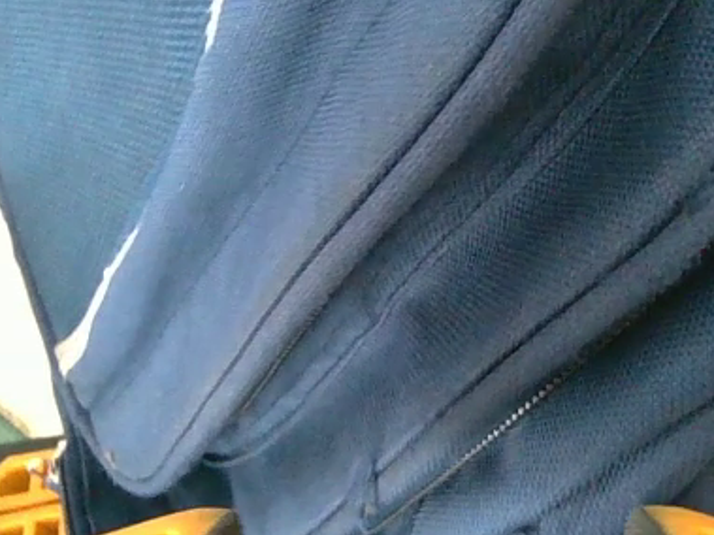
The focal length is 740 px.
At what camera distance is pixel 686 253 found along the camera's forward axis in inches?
3.20

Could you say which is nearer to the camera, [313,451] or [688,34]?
[688,34]

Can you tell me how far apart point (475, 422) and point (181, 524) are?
1.67 inches

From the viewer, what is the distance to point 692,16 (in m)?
0.076

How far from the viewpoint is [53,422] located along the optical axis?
508mm

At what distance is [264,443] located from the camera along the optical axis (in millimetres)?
155

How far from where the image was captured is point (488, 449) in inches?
4.19

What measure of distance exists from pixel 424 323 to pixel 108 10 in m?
0.104

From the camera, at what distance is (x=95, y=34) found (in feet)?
0.557

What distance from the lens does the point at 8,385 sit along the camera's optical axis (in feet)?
1.904

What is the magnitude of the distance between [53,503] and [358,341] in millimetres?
169

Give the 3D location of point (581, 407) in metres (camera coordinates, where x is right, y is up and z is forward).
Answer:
(0.029, -0.018, 0.093)

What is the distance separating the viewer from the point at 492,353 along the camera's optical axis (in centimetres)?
9.9

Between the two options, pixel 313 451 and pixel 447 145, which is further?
pixel 313 451

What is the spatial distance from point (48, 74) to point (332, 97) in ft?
0.384

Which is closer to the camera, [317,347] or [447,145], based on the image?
[447,145]

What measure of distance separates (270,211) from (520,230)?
4.4 centimetres

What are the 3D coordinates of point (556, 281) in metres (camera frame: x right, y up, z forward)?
(0.025, -0.002, 0.090)

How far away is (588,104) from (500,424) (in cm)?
4.6

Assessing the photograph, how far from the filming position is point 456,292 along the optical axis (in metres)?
0.101

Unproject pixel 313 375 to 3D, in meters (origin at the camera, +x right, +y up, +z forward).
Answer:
(-0.007, -0.019, 0.132)
